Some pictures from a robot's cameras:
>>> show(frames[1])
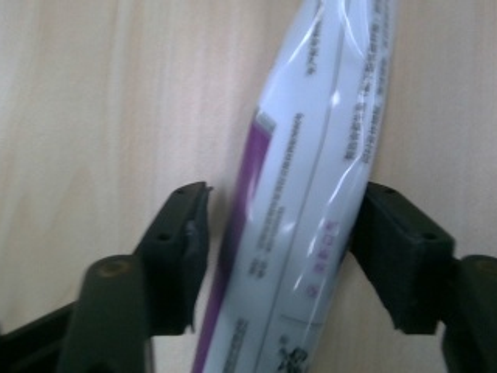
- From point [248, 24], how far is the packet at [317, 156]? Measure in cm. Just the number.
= 7.0
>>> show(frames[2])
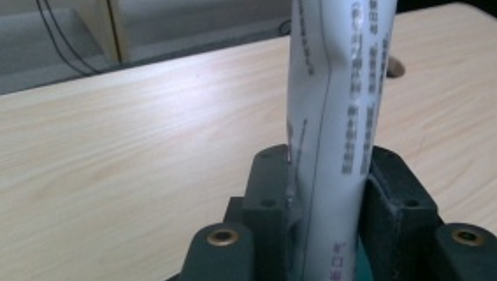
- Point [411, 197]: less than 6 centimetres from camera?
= No
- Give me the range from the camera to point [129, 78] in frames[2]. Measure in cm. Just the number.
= 34.2
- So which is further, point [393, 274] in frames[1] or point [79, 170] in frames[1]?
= point [79, 170] in frames[1]
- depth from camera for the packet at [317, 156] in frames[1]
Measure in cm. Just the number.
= 8.0
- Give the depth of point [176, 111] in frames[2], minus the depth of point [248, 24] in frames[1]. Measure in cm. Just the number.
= 19.0
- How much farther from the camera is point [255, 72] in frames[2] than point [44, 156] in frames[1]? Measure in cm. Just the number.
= 23.4
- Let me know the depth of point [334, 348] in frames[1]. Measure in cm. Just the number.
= 11.4
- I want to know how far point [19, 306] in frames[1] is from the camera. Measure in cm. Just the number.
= 12.2
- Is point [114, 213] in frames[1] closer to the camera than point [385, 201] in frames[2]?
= No
